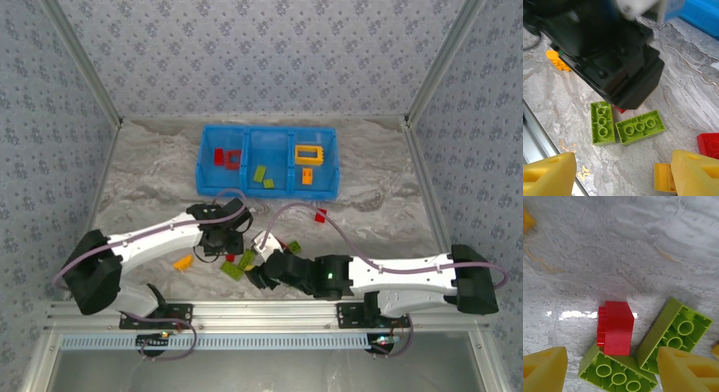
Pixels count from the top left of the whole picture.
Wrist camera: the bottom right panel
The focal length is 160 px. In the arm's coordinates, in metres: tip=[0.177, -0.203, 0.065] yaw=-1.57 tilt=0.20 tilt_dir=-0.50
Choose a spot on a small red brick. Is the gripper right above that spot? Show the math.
Small red brick: pixel (615, 327)
Going straight down, the gripper lands at: (609, 336)
Error right in the image ≈ 0.005 m
Error up in the image ≈ 0.007 m
Image right, in the arm's axes = (cos(yaw), sin(yaw)) = (cos(-1.57), sin(-1.57)) = (0.001, -1.000)
Image up, in the arm's axes = (-sin(yaw), cos(yaw)) = (1.000, 0.001)
Move = error right × image right + error up × image up = 0.005 × (0.001, -1.000) + 0.007 × (1.000, 0.001) = (0.007, -0.005) m
New position = tip + move = (0.177, -0.203) + (0.007, -0.005) = (0.184, -0.208) m
Length of the move = √(0.007² + (-0.005)²) = 0.009 m
Lined up (within 0.02 m)? 0.009 < 0.02, so yes
